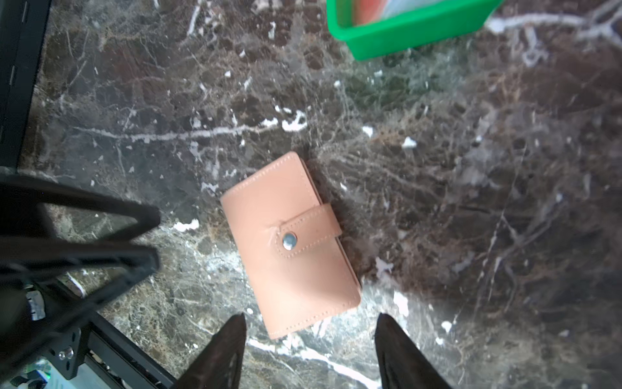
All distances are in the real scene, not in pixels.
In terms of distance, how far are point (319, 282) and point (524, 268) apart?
120mm

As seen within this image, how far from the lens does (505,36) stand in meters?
0.129

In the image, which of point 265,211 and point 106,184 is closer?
point 265,211

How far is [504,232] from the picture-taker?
0.129 m

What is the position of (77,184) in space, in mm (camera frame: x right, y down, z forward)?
(-281, -18, 265)

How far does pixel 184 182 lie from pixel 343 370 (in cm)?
20.2

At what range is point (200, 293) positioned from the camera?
0.203 meters

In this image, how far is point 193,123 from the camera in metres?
0.206

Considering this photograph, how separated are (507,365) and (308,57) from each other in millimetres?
230

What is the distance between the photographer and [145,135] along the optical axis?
0.745 ft

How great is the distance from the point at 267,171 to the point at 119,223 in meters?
0.201

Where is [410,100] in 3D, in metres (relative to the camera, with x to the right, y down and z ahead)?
(0.068, -0.062, 0.145)

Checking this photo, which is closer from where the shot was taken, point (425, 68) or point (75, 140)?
point (425, 68)

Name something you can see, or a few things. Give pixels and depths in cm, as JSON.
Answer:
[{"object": "snap stud", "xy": [289, 240], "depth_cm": 14.6}]

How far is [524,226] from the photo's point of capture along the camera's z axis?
0.126 m

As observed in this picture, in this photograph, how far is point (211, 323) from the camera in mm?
199

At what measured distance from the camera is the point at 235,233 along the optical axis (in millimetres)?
167

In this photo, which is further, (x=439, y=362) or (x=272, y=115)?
(x=272, y=115)
